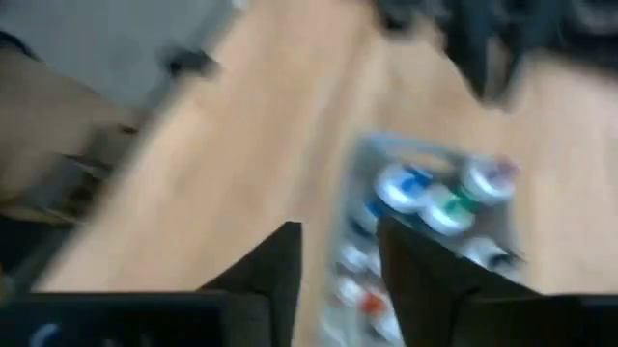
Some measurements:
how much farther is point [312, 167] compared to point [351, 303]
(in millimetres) Depth difference is 47 millimetres.
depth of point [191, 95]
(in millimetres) Point [191, 95] sits about 332 millimetres away.
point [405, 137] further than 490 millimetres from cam no
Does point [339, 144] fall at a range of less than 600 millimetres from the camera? yes
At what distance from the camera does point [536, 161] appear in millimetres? I'd say 356 millimetres.
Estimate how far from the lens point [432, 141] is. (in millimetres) Around 348 millimetres.
